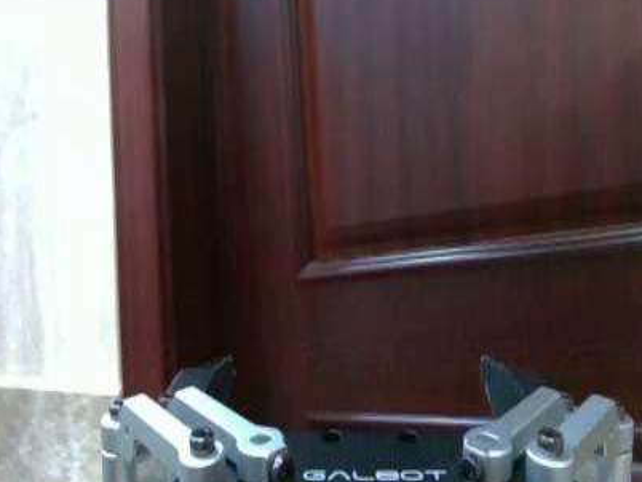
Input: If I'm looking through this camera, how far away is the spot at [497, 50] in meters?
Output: ~0.525 m
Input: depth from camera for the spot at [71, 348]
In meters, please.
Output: ~0.672 m
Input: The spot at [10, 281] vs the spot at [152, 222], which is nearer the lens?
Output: the spot at [152, 222]
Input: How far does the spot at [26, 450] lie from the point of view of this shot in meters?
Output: ~0.695 m
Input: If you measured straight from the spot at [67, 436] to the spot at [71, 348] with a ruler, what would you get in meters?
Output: ~0.080 m
